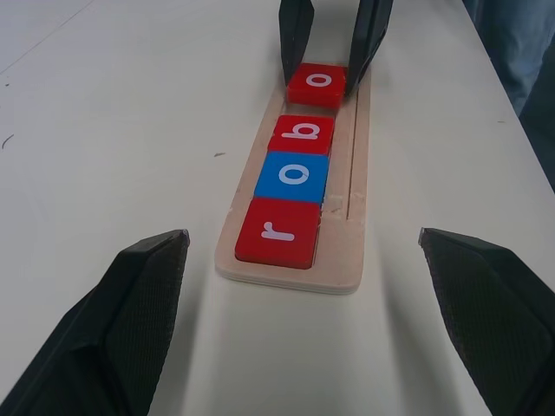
Locate the wooden tray with one point. Not visible? Then just say 'absent'.
<355, 173>
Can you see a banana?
nope
What's the 3D distance the spot at <231, 128> to the spot at <250, 220> in cm?
7.8
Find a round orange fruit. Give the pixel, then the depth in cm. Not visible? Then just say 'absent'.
absent
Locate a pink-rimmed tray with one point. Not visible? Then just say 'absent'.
absent
